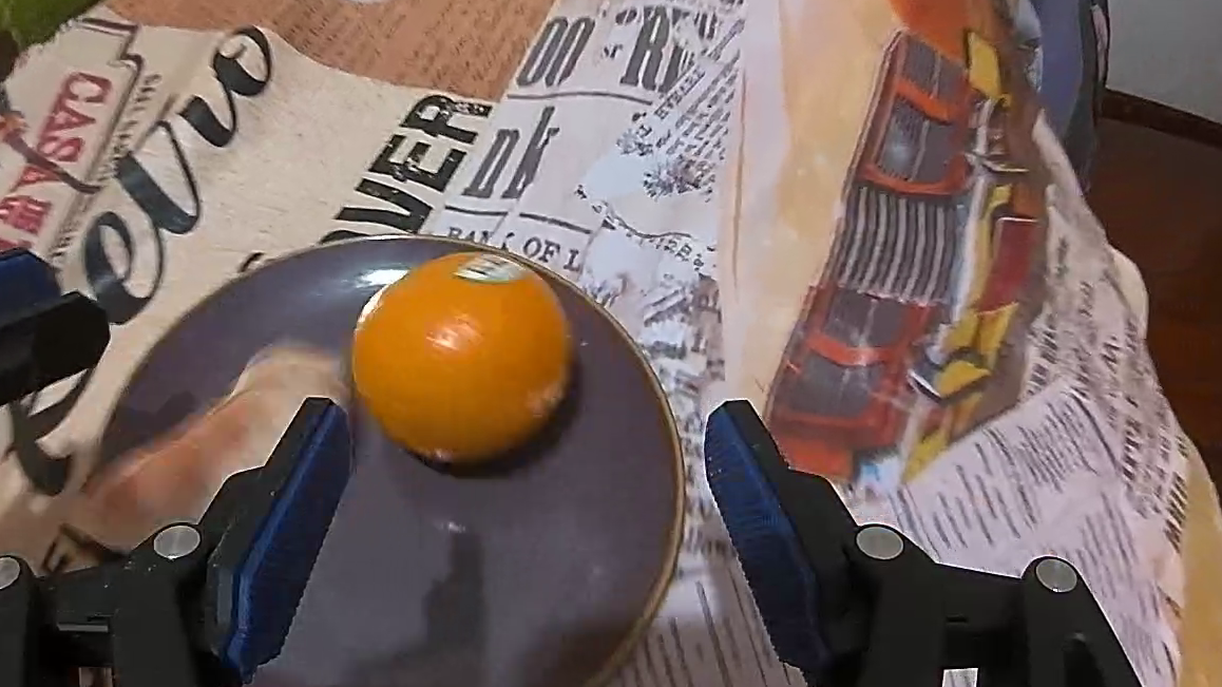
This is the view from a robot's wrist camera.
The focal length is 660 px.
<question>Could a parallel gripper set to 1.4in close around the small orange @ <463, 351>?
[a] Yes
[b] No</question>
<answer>b</answer>
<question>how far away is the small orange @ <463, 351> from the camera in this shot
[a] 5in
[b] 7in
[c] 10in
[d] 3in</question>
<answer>b</answer>
